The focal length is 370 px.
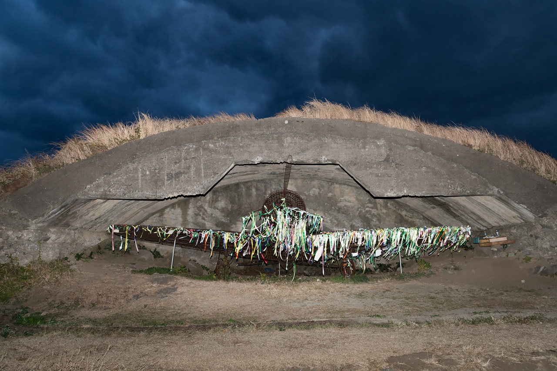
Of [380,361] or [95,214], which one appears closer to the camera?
[380,361]

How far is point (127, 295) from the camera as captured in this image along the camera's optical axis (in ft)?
22.2

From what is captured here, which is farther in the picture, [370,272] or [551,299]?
[370,272]

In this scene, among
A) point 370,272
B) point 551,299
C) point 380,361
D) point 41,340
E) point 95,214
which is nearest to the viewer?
point 380,361

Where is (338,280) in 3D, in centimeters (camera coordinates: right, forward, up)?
(129, 794, -206)

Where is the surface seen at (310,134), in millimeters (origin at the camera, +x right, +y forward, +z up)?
(695, 7867, 1091)

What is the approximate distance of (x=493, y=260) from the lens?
8.38 metres

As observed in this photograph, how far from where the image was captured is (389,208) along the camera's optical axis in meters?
9.65

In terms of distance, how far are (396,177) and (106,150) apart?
621cm

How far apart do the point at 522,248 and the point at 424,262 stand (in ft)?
7.03

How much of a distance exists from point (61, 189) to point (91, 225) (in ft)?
4.02

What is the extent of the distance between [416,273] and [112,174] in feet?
23.3

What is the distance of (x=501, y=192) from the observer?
24.5 ft

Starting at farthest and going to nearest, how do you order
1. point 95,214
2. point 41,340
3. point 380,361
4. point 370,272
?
point 370,272 > point 95,214 > point 41,340 > point 380,361

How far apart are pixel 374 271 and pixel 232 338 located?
19.1 ft

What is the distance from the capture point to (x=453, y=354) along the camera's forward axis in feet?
12.8

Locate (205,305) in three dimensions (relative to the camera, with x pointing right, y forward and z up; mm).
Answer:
(-1255, 6285, -2063)

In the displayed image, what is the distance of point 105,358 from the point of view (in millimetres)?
4047

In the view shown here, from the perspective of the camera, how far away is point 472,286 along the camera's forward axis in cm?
759

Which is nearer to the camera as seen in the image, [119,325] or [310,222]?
[119,325]

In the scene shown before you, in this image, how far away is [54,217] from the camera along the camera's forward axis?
291 inches

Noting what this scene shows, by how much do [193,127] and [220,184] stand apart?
75.9 inches

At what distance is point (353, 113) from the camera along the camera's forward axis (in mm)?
8719
